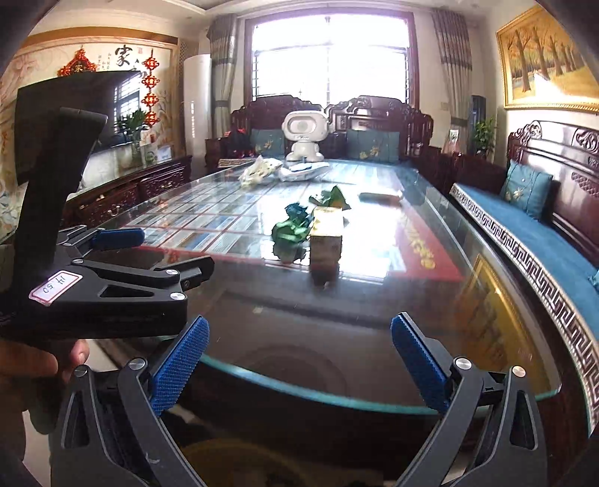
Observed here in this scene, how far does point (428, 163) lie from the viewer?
1.538m

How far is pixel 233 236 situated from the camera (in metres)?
0.397

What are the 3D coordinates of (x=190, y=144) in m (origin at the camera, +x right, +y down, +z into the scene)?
(-1.284, -1.279, 2.317)

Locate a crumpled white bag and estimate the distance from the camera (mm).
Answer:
(258, 170), 728 mm

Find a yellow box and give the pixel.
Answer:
(326, 232)

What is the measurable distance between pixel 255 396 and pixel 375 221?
1.300ft

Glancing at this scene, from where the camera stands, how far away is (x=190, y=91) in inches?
79.07

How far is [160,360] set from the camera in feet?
0.224

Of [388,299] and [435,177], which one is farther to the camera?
[435,177]

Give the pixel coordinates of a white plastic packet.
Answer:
(303, 170)

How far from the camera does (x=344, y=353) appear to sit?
0.622 feet

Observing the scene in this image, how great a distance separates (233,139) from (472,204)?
83.19 inches

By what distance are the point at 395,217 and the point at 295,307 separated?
35.3 centimetres

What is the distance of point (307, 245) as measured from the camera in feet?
1.202

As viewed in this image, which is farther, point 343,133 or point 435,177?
point 343,133

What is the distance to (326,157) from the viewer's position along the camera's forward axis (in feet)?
6.169

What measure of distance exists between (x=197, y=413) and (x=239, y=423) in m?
0.035

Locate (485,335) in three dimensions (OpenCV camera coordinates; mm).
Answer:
(210, 94, 182)

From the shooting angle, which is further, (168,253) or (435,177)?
(435,177)

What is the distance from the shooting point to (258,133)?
225.2cm
